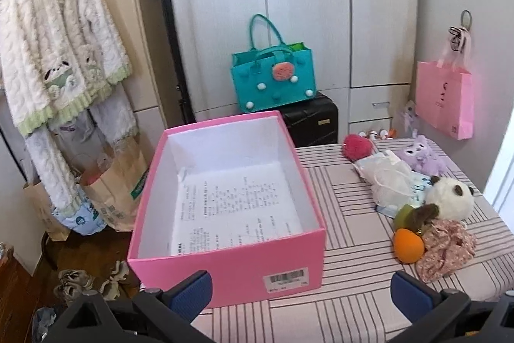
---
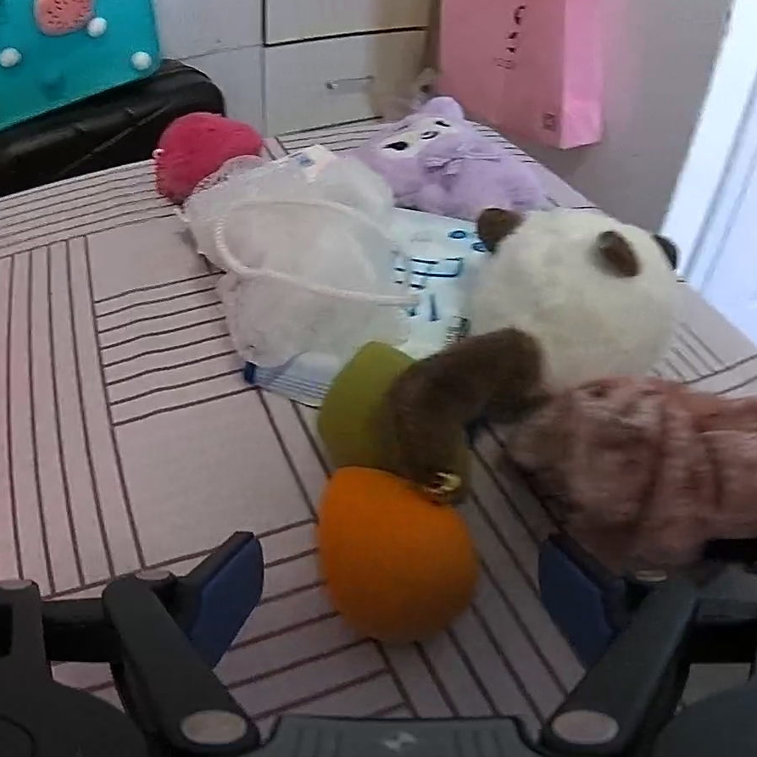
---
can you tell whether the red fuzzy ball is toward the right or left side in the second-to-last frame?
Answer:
right
